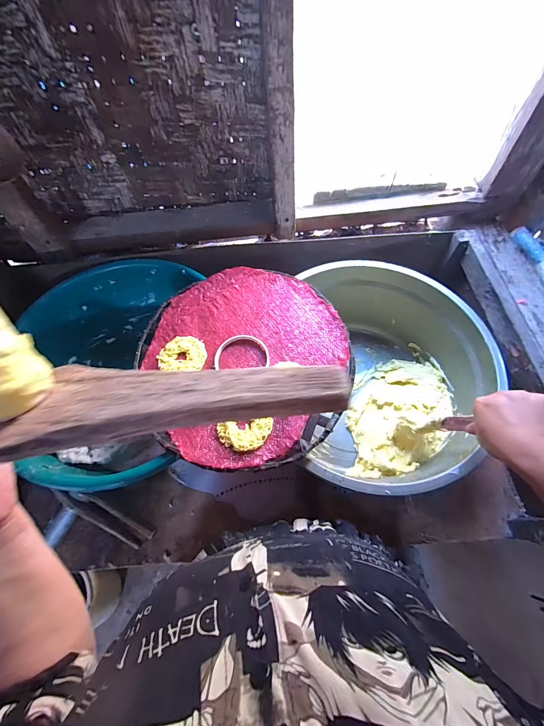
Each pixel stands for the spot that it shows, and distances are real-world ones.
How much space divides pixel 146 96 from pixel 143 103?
0.044 feet

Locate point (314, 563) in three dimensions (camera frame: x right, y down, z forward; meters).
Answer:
(0.039, 0.184, 0.285)

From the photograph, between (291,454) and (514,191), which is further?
(514,191)

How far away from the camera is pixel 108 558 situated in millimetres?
541

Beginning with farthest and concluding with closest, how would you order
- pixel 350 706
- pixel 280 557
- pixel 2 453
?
pixel 280 557 → pixel 350 706 → pixel 2 453

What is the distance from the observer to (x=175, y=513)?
0.571m

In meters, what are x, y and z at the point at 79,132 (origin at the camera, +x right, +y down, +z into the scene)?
(-0.375, -0.450, 0.604)

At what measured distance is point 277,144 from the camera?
21.34 inches

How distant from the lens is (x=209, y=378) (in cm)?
14.4

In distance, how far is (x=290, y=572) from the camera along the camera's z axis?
278 millimetres

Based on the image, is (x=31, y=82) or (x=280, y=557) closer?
(x=280, y=557)

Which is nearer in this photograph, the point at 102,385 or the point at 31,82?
the point at 102,385

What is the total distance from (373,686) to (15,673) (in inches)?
10.71

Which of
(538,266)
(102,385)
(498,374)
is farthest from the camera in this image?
(538,266)

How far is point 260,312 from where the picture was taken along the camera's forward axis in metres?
0.545

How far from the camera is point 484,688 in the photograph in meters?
0.193

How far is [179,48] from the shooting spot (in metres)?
0.500

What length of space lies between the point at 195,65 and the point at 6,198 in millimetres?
405

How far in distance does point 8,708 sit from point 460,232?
2.847 feet

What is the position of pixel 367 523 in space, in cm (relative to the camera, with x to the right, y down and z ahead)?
(17.3, 28.9, 55.7)

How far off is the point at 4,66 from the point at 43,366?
68.2 cm

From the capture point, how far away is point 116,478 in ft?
1.510

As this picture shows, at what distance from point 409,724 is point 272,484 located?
0.428 m
